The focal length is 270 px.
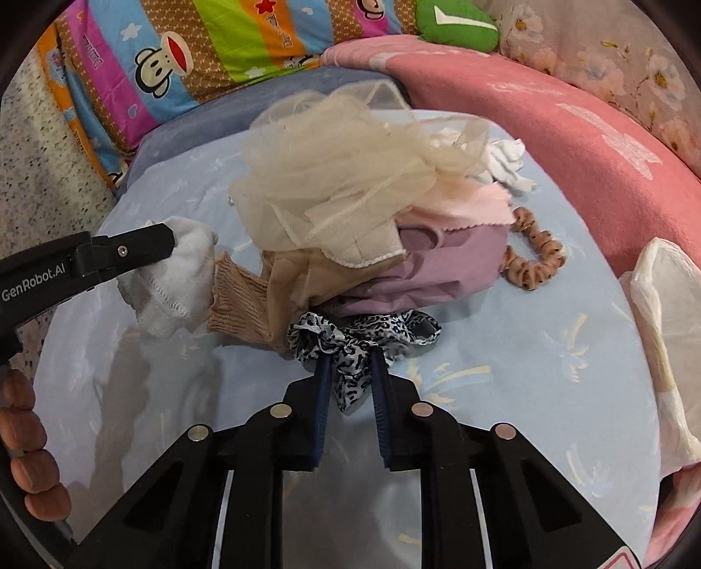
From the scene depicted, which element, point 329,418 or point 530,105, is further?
point 530,105

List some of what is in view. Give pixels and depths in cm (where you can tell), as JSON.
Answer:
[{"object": "lilac garment", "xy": [443, 263], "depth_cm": 12.3}, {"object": "leopard-print cloth", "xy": [351, 346], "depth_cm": 11.9}, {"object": "ribbed tan garment", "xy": [241, 302], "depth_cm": 13.2}, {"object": "spotted tan scrunchie", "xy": [537, 258]}, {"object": "pale pink cloth", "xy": [473, 204], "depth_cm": 12.9}]

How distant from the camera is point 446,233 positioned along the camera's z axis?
0.137 m

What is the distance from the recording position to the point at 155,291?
108mm

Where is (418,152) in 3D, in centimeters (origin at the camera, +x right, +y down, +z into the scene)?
(3.0, -6.5, 11.0)

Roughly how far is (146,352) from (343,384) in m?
0.160

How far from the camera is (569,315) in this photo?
0.139 m

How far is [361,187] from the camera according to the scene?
0.110m

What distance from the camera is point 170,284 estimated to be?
0.112 meters

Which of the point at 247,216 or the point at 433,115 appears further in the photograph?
the point at 433,115

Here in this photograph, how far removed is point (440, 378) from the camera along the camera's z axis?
0.434ft

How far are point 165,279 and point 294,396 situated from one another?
3.42 inches

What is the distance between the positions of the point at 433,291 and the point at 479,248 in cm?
3.4

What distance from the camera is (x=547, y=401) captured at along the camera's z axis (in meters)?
0.115

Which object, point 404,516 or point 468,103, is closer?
point 404,516

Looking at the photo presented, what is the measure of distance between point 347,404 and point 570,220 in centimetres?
25.2

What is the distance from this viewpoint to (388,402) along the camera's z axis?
84 millimetres

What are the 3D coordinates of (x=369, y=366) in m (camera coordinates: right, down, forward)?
(0.007, 0.032, 0.117)
